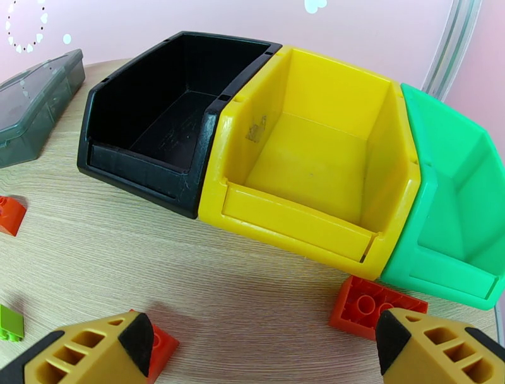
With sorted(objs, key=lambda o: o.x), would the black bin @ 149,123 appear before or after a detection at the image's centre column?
Before.
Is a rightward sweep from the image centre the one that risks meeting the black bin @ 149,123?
No.
